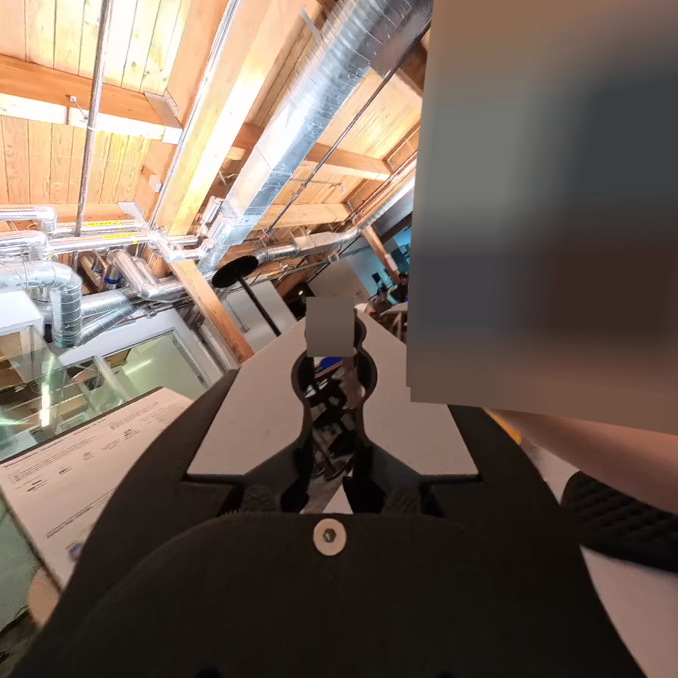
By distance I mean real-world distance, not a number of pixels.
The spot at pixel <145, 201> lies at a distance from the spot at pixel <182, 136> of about 1.0 meters.
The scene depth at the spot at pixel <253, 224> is 3.3 meters.
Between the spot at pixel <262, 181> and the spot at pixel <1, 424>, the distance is 5.4 meters.
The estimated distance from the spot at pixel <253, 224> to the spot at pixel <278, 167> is 0.8 meters.
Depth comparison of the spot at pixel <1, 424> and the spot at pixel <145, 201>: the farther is the spot at pixel <1, 424>.
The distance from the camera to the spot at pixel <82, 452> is 0.5 meters.
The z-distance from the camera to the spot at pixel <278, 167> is 2.6 meters.
